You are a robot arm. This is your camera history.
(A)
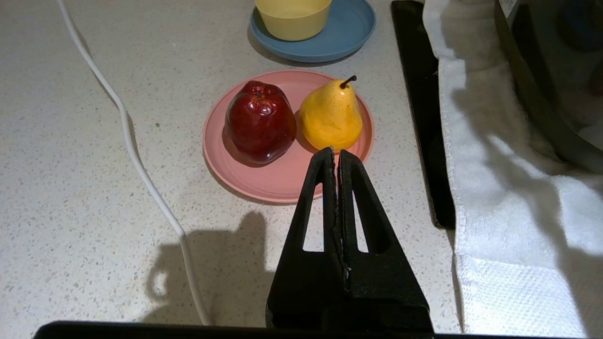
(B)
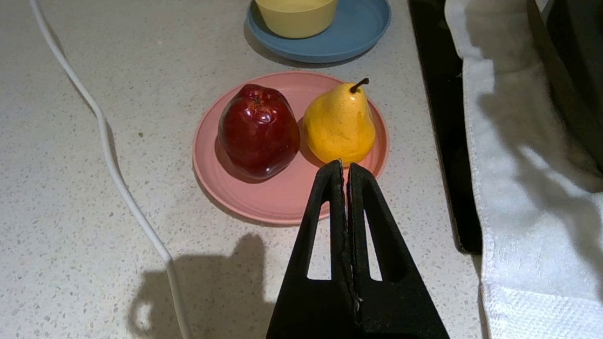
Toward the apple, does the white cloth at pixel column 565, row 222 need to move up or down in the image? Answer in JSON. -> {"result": "up"}
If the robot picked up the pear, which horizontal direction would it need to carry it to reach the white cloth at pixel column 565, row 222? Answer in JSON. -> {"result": "right"}
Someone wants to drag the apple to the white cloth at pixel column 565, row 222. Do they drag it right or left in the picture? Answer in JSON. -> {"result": "right"}
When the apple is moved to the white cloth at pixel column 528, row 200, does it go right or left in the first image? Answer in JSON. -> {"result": "right"}
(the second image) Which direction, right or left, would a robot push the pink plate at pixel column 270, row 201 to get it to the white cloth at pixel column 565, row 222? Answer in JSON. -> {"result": "right"}
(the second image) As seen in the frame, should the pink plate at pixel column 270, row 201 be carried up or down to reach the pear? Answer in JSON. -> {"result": "up"}
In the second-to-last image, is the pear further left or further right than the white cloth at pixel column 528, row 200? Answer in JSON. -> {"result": "left"}
